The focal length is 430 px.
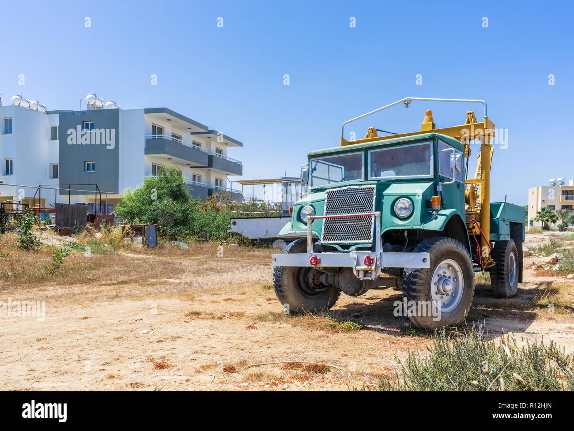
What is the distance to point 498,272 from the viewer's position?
868cm

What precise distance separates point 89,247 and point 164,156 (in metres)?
20.4

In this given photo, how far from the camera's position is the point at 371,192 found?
6.22m

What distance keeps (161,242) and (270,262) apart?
24.2ft

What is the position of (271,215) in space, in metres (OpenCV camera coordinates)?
(-0.87, 0.03, 24.45)

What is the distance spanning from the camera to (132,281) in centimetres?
1124

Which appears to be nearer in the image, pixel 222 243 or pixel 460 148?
pixel 460 148

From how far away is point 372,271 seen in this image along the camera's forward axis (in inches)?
224

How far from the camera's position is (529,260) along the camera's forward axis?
17.8 metres

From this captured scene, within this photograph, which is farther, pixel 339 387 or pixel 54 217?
pixel 54 217

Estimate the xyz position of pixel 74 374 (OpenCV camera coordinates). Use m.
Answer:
(-2.07, 1.55, 4.18)

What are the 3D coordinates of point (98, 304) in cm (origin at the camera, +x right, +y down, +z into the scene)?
(-360, 169, 817)

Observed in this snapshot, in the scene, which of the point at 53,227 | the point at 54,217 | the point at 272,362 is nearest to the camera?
the point at 272,362

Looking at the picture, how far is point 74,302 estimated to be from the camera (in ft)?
27.5

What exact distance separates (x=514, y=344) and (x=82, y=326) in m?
5.67

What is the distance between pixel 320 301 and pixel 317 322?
1074mm

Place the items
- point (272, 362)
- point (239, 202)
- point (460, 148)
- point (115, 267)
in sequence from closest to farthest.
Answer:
point (272, 362) → point (460, 148) → point (115, 267) → point (239, 202)

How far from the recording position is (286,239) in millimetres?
21969

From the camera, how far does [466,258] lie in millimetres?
6215

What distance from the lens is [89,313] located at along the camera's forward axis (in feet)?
23.9

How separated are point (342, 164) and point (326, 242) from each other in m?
1.58
